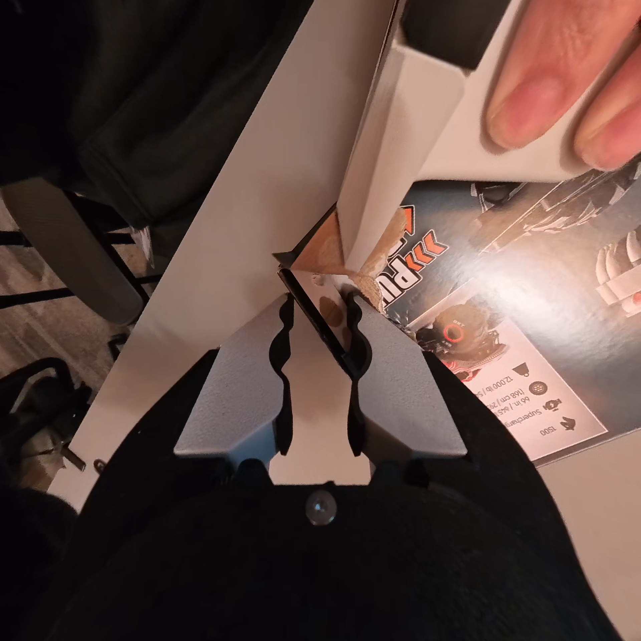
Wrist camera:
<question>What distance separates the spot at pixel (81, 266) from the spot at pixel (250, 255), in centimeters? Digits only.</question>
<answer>25.4</answer>
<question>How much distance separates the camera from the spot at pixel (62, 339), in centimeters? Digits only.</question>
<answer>155.4</answer>
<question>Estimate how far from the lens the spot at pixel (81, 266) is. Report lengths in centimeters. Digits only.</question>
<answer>32.8</answer>
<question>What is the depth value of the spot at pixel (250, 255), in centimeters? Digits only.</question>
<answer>22.7</answer>
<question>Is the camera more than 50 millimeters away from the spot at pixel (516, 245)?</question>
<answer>Yes</answer>
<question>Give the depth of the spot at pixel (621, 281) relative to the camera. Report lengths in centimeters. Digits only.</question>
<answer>8.8</answer>
